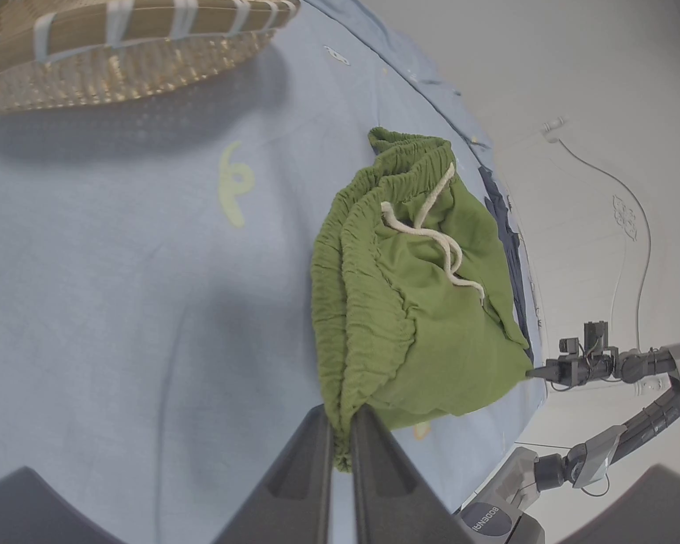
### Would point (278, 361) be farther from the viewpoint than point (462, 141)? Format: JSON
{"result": false}

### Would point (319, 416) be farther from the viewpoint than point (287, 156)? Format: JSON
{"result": false}

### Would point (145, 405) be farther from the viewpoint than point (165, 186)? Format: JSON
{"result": false}

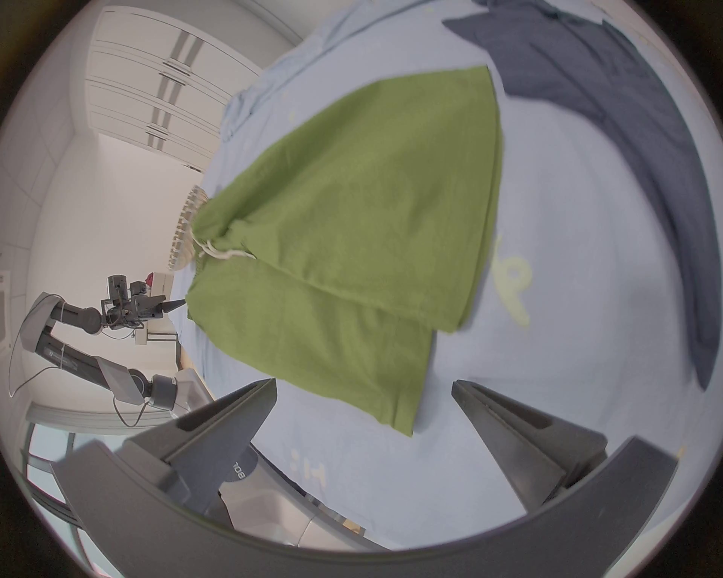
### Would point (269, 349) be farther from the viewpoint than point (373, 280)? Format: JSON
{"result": true}

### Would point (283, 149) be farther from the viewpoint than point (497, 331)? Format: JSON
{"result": true}

